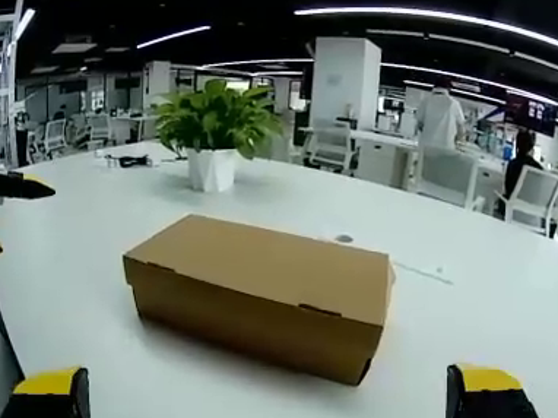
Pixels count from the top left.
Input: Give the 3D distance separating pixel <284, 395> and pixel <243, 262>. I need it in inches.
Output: 6
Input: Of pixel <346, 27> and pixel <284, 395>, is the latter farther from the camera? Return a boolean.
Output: false
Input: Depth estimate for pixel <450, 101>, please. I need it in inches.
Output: 89
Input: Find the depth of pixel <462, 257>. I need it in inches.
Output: 24
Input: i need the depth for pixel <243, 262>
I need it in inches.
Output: 14
